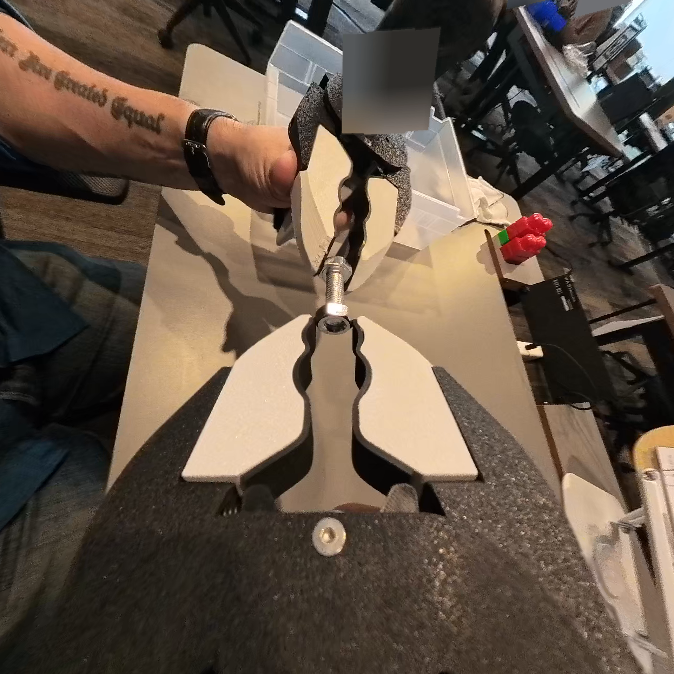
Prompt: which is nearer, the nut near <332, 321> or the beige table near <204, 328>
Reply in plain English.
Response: Looks like the nut.

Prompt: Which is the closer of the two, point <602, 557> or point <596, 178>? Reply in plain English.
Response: Point <602, 557>, by the look of it.

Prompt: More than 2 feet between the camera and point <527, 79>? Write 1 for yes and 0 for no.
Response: 1

